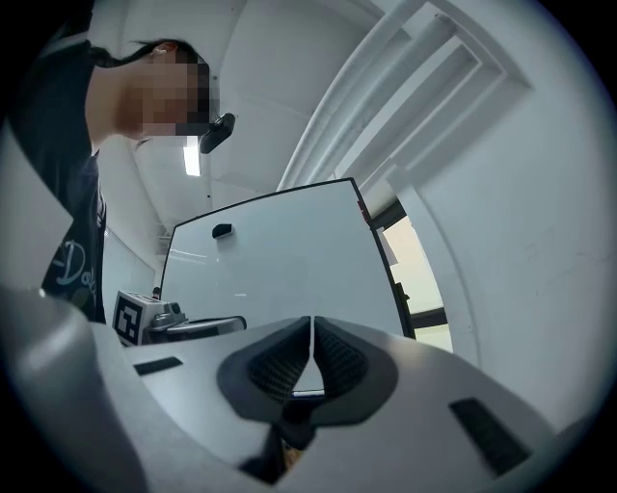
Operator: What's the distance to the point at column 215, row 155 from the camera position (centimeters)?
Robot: 184.9 centimeters
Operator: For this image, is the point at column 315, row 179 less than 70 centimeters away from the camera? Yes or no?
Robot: no
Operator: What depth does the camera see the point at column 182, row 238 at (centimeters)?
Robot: 74.2 centimeters
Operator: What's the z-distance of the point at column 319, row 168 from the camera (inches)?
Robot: 39.2 inches
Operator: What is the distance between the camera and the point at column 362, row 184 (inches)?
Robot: 44.2 inches
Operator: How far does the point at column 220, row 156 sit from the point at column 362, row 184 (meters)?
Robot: 2.214 meters
